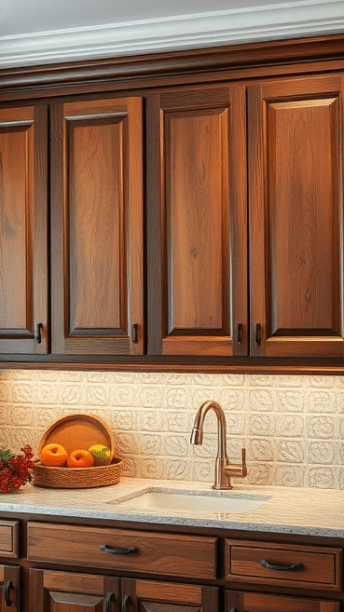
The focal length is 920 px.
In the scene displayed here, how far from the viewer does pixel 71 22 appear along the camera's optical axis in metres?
3.41

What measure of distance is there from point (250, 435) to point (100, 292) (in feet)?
2.73

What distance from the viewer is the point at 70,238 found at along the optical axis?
3.64 metres

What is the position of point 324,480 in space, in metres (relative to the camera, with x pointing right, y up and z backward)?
(0.59, -0.68, -3.59)

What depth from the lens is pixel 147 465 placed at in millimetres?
3891

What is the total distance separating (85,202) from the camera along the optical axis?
361cm

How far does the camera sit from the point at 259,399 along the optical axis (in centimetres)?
369

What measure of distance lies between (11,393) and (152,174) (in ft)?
4.21

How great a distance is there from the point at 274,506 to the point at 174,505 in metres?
0.52

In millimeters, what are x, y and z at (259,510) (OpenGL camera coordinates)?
(303, -706, -3192)

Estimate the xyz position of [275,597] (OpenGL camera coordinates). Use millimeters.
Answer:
(339, -955, -3019)

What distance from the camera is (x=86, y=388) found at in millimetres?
3999

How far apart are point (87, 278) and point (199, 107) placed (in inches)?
30.8

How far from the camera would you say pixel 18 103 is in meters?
3.73

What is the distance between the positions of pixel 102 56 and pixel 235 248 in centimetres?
90

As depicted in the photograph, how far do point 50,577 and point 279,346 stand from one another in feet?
3.87

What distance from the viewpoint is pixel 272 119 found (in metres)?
3.33

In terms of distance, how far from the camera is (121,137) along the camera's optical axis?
11.7 feet
